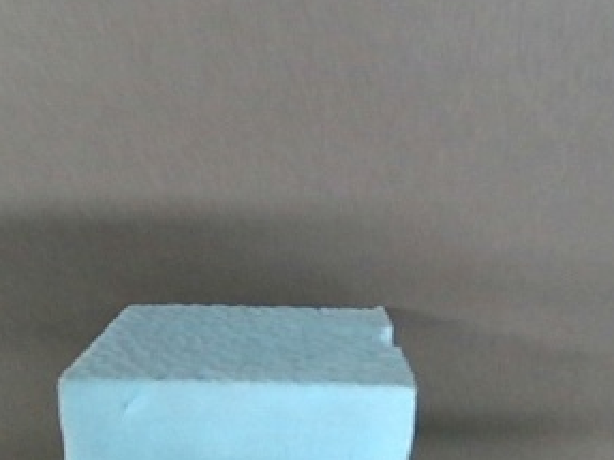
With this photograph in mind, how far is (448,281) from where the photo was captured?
0.620 ft

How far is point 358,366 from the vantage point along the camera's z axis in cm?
14.1

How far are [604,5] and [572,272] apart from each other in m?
0.057

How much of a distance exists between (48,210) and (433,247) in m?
0.089

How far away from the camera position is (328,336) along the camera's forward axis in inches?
6.26

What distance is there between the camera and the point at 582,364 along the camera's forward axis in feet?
0.626

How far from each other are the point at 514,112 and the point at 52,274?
111 millimetres

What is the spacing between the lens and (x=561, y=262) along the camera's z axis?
0.613 feet

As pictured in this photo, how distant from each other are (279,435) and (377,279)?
64 mm

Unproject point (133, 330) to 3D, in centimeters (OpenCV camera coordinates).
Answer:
(-3.3, 1.9, 15.7)

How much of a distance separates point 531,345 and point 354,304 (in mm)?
42

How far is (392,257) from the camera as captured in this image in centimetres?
18.9

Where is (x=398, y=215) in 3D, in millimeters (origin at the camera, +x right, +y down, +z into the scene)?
(20, -3, 187)

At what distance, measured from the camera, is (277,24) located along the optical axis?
0.181 meters

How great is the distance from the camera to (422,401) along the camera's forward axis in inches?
7.66

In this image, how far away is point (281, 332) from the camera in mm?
161

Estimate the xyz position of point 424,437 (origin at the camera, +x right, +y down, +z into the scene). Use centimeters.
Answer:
(2.8, 5.0, 19.6)
